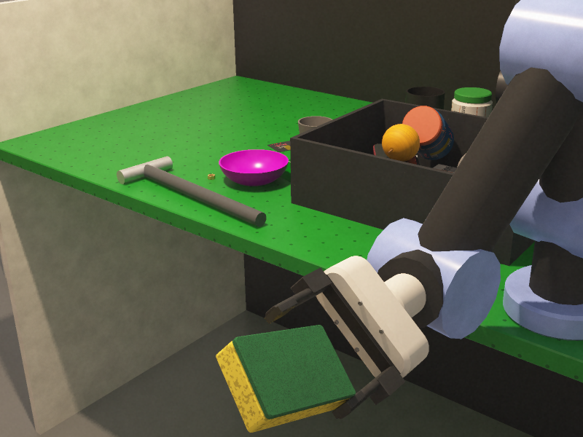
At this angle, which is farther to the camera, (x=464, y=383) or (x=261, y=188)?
(x=464, y=383)

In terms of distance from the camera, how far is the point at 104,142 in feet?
5.376

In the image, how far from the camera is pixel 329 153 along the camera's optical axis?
123.1 cm

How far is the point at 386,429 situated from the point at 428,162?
82.1cm

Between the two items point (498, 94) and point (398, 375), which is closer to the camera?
point (398, 375)

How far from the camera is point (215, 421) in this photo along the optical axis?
199.2cm

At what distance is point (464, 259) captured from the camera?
2.717ft

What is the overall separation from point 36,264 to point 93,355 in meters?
0.347

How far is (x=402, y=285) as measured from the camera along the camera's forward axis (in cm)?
80.3

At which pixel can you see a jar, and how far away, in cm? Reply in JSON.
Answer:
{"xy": [431, 132], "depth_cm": 129.9}

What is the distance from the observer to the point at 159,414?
201.9cm

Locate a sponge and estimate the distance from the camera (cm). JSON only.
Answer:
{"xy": [284, 376], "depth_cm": 61.8}

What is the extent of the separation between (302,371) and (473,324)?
319 mm

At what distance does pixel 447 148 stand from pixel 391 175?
9.42 inches

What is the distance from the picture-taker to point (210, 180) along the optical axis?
142.6 centimetres

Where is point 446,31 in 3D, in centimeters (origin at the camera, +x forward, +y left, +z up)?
(170.8, -35.1, 42.4)

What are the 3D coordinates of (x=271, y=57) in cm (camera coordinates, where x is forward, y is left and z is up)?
(206.8, 5.5, 44.1)

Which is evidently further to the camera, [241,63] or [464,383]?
[241,63]

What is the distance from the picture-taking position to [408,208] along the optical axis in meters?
1.174
